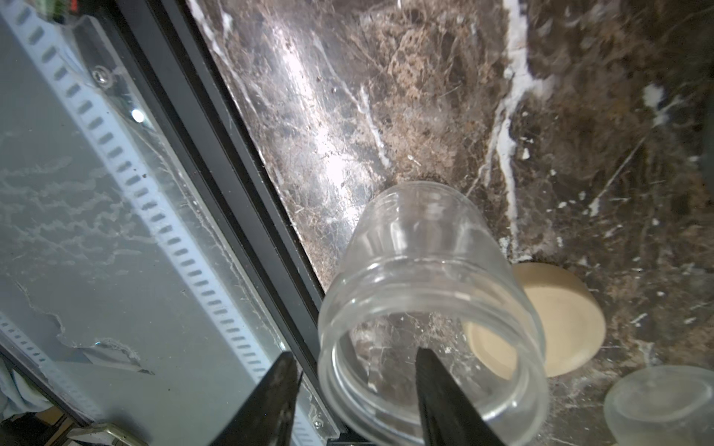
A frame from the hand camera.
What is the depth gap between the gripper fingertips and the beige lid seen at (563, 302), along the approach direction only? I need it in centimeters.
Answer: 5.6 centimeters forward.
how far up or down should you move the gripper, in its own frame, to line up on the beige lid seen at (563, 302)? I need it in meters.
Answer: Move 0.023 meters down.
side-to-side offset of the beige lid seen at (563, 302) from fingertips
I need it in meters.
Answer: That's 0.128 meters right.
